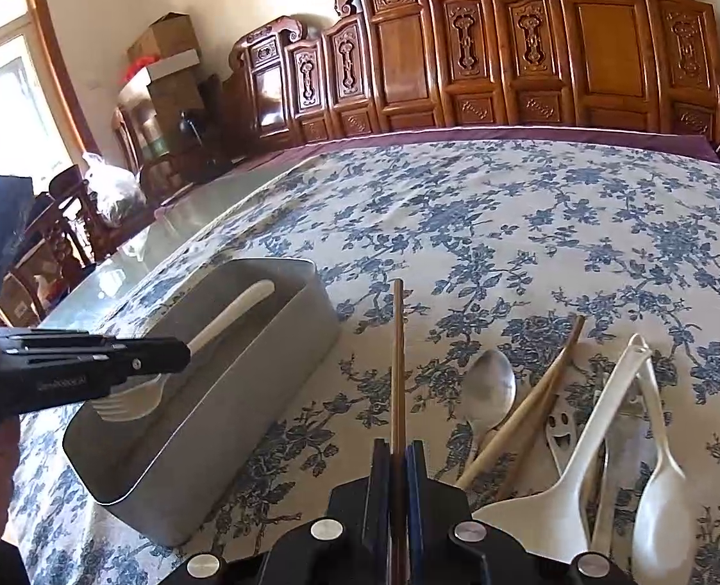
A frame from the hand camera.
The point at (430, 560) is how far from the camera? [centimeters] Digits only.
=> 6.5
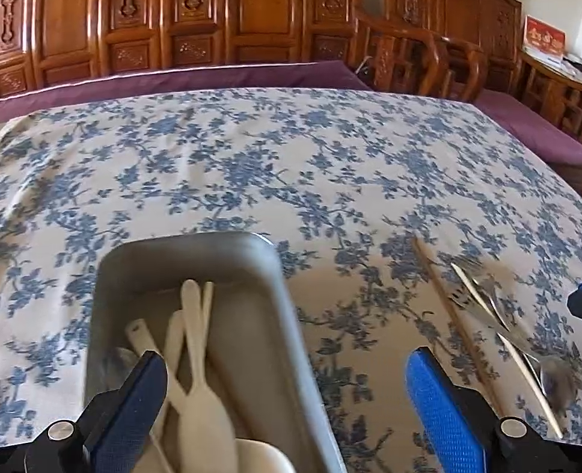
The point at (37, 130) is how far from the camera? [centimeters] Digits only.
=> 49.8
